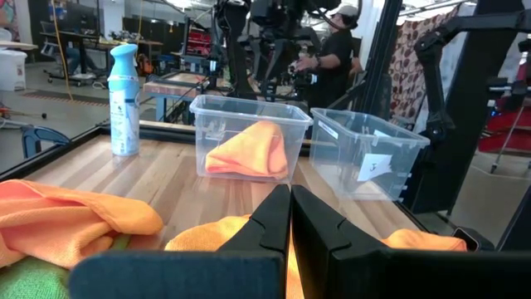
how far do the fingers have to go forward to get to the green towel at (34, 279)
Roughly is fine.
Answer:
That'd be 10 centimeters.
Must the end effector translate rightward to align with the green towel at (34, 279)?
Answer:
No.
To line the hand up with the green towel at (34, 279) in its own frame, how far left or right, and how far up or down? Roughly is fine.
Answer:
Move 23 centimeters to the left and 14 centimeters down.
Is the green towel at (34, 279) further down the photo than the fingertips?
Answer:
Yes.
